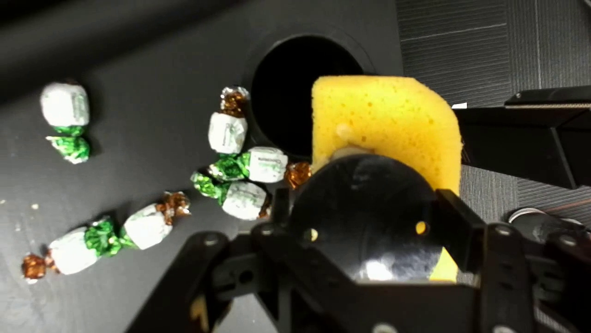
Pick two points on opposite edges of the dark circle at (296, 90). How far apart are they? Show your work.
True size ~ 7.0 cm
Edge pixels: (267, 137), (329, 39)
Size in pixels = sqrt((329 - 267)**2 + (137 - 39)**2) = 116 px
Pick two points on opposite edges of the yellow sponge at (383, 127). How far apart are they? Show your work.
True size ~ 7.3 cm
Edge pixels: (313, 116), (461, 140)
Size in pixels = sqrt((461 - 313)**2 + (140 - 116)**2) = 150 px
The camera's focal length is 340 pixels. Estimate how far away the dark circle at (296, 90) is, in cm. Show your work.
Distance from the camera = focal length * true size / size in pixels = 340 * 7.0 / 116 = 20.5 cm
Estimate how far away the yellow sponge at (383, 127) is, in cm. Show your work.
Distance from the camera = focal length * true size / size in pixels = 340 * 7.3 / 150 = 16.5 cm
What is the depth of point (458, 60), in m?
1.044
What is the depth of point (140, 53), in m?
0.190
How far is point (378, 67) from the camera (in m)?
0.212
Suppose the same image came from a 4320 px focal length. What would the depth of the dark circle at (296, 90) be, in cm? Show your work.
Distance from the camera = focal length * true size / size in pixels = 4320 * 7.0 / 116 = 260.7 cm
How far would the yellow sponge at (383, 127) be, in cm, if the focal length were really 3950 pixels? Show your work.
Distance from the camera = focal length * true size / size in pixels = 3950 * 7.3 / 150 = 192.2 cm
